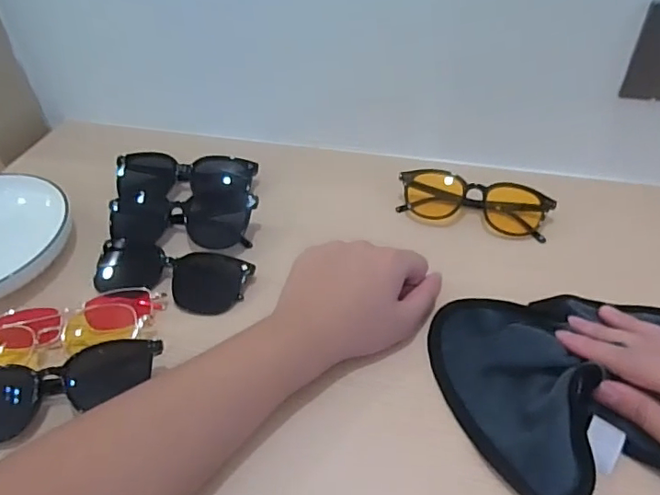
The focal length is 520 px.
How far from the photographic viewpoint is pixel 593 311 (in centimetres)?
39.8

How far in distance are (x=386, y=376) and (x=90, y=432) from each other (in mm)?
195

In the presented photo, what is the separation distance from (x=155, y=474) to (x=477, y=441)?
0.649 ft

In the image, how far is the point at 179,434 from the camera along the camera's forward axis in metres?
0.301

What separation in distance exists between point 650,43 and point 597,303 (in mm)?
230

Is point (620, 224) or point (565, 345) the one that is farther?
point (620, 224)

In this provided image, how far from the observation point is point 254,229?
486mm

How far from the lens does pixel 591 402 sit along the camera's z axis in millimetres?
344

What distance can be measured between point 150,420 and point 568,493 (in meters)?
0.245

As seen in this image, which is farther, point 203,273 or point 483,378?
point 203,273

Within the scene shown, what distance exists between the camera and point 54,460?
26.4 cm

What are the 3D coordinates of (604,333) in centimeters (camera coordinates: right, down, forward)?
(19.6, 6.1, 36.8)

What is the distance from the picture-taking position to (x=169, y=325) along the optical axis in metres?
0.413

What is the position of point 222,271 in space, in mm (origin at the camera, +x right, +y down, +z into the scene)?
(-91, 21, 438)

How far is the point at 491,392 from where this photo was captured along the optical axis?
352 mm

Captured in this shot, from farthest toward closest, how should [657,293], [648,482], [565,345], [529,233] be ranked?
[657,293], [529,233], [565,345], [648,482]

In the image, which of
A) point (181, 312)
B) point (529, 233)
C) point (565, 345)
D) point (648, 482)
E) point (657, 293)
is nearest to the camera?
point (648, 482)

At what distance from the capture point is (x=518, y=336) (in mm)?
376

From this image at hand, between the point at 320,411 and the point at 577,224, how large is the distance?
41.3 cm

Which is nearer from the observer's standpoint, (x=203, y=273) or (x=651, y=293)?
(x=203, y=273)

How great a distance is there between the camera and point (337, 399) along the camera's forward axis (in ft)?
1.184

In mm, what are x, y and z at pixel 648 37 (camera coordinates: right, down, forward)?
(271, -179, 440)

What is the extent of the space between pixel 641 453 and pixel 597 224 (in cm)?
33.2
